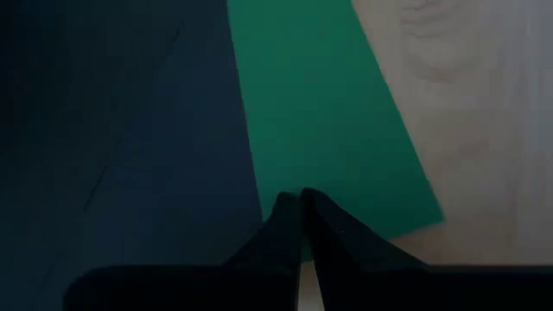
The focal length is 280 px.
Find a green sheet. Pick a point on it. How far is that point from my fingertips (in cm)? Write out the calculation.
Where the fingertips would meet: at (304, 204), depth ≈ 10.9 cm
Green sheet: at (331, 145), depth ≈ 11.0 cm
Forward = object depth − fingertip depth = 11.0 − 10.9 = 0.1 cm
Right of the fingertips ≈ 1.1 cm
Down from the fingertips ≈ -2.3 cm
Distance = √(forward² + right² + down²) = √(0.1² + 1.1² + (-2.3)²) = 2.6 cm
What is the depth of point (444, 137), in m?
0.102
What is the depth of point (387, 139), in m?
0.107
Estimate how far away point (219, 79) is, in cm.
11.5
